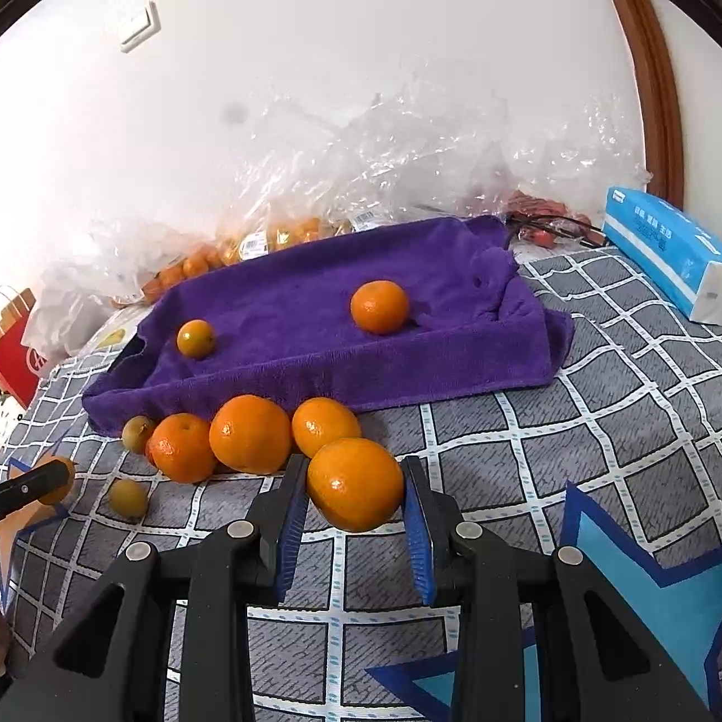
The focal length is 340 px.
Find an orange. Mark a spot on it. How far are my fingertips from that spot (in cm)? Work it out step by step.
Where the fingertips would meet: pixel (358, 472), depth: about 12.9 cm
Orange: pixel (355, 482), depth: about 10.0 cm
Forward = object depth - fingertip depth = 10.0 - 12.9 = -2.9 cm
Right of the fingertips: about -0.1 cm
Down from the fingertips: about -0.5 cm
Distance = sqrt(forward^2 + right^2 + down^2) = sqrt((-2.9)^2 + (-0.1)^2 + (-0.5)^2) = 2.9 cm
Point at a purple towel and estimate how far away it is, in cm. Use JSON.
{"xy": [476, 332], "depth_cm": 16.5}
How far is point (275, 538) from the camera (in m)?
0.072
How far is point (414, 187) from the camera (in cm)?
32.7
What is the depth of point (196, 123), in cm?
38.5
